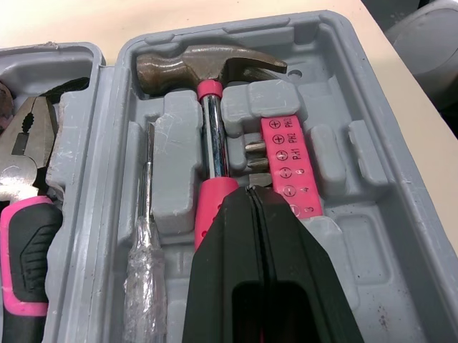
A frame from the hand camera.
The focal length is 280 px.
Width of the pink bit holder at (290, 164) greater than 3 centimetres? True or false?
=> False.
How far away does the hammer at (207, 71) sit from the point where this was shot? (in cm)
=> 13.9 centimetres.
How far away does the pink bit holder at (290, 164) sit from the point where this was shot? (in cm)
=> 11.1 centimetres.
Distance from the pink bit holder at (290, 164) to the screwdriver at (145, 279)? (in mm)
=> 69 millimetres.
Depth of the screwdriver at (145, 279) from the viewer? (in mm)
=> 101 millimetres.
